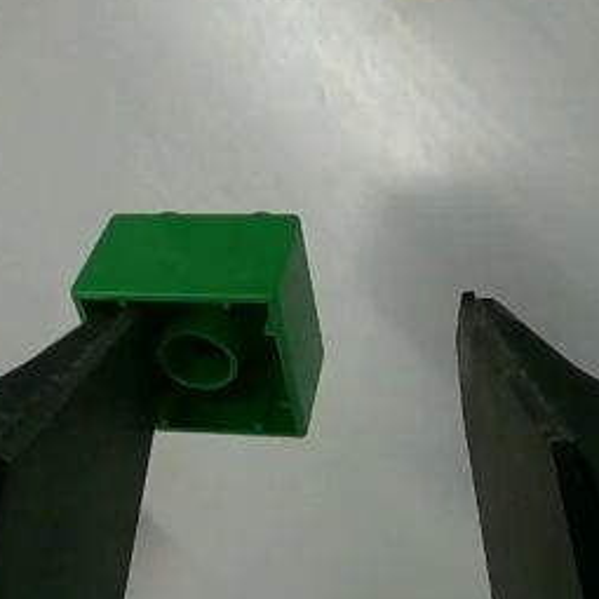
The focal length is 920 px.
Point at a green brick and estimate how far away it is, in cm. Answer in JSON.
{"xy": [229, 278], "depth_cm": 13.7}
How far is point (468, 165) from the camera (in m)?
0.25
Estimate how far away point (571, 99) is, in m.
0.24
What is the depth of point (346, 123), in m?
0.26
